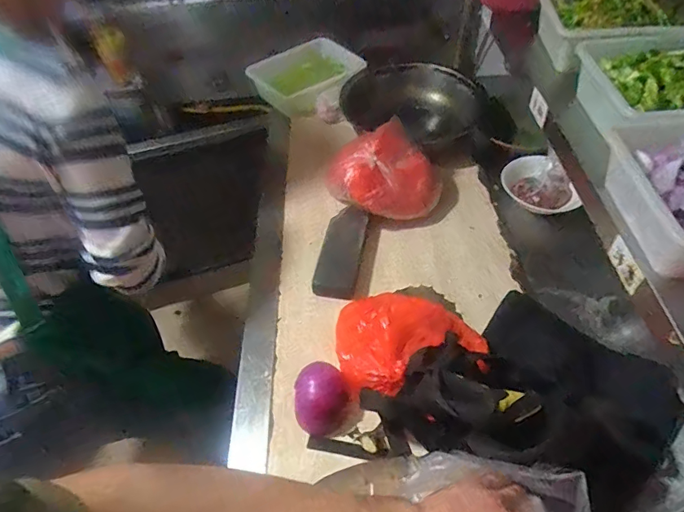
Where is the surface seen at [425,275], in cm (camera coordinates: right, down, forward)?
(15.3, 3.6, 83.2)

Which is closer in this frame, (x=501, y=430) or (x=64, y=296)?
(x=501, y=430)

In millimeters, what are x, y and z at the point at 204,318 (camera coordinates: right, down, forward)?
(-547, 250, 1801)

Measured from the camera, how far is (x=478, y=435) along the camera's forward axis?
0.54 m

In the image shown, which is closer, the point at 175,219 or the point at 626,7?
the point at 626,7

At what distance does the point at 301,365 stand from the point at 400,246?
12.10 inches

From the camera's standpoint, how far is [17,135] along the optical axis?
555 mm

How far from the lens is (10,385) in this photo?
661 millimetres

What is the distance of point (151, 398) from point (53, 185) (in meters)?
0.44

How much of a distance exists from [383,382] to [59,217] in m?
0.51

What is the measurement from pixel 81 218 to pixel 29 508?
0.48 metres

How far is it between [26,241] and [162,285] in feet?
3.51

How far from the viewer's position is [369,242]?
89.9cm

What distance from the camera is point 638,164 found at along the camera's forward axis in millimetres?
530

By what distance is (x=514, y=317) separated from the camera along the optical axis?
0.77 metres

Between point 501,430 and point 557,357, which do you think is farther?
point 557,357

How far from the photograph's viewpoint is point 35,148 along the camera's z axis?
1.864 ft

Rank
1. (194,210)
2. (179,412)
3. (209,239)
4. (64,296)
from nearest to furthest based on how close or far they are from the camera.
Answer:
(64,296) → (179,412) → (194,210) → (209,239)

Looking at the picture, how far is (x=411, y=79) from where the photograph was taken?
3.812 ft

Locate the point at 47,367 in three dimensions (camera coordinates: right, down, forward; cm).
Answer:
(-43.8, 16.6, 67.4)

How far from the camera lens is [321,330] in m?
0.78

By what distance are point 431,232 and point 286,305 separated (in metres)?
0.32

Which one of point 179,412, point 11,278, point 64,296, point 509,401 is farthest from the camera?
point 179,412
